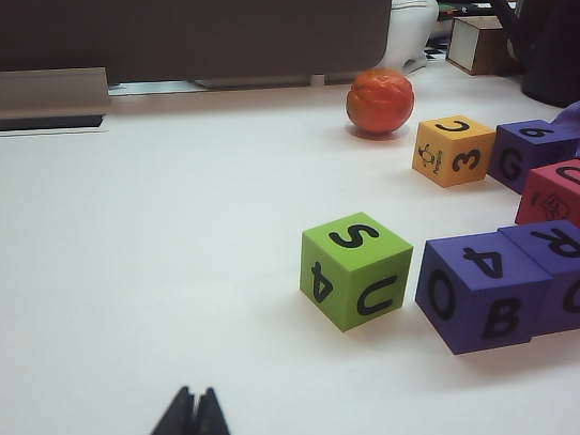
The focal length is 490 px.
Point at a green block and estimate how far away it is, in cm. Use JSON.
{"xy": [355, 269], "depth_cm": 28.7}
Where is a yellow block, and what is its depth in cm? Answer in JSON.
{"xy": [452, 151], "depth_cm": 45.4}
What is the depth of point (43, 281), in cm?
36.6
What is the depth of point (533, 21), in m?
0.70
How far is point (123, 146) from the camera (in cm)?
58.1
